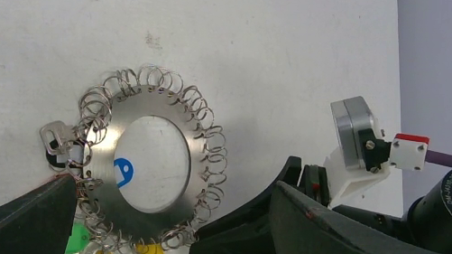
Rejecting the object shown lower in the frame, which of the blue tag at (125, 168) or the green key at (79, 237) would be chosen?
[a] the green key
[b] the blue tag
Answer: b
If the green key at (79, 237) were shoved to the left across the picture, would it head toward the edge or the middle?
[a] the middle
[b] the edge
Answer: b
Which gripper side, left or right, should face the green key at (79, 237) for a sideways push, as the camera sees it?
[a] left
[b] right
Answer: a
Would the horizontal pixel coordinate of the centre be smaller than that of the blue tag at (125, 168)?
[a] no
[b] yes
Answer: a
Would a small pan to the right move the blue tag at (125, 168) closer to the edge of the picture?
[a] no
[b] yes
Answer: b
